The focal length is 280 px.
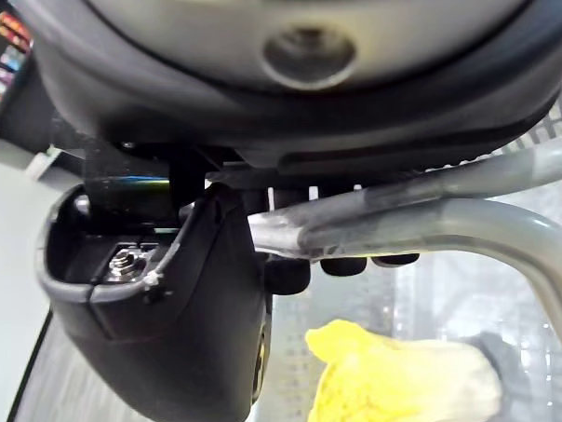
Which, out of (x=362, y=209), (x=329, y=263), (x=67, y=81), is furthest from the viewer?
(x=329, y=263)

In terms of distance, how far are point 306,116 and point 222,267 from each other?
4.0 centimetres

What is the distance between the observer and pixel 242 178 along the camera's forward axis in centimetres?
8.7

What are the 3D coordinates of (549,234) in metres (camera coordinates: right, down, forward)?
(0.062, 0.005, 0.064)

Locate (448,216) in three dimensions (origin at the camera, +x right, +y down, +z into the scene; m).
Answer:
(0.041, 0.001, 0.067)

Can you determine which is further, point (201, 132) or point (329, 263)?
point (329, 263)

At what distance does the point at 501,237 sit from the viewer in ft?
0.212

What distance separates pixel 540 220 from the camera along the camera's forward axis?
6.4 cm

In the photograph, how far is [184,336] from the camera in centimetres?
5.7

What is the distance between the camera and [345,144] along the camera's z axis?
0.059 m

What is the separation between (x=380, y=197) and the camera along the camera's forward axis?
0.076 meters

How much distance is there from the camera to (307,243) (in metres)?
0.087

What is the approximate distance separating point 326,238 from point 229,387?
4.8cm

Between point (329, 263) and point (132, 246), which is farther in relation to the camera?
point (329, 263)

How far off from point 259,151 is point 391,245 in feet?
0.143

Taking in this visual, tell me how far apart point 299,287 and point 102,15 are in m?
0.087

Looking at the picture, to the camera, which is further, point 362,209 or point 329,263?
point 329,263

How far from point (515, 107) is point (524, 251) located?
3.3 cm

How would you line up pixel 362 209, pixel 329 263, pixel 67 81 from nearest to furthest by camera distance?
pixel 67 81, pixel 362 209, pixel 329 263

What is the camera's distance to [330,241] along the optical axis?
8.2 centimetres

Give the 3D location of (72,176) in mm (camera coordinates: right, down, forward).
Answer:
(-1121, -183, 1529)

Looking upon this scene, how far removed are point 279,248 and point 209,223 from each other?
35 mm

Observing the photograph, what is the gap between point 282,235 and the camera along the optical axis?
9.3cm
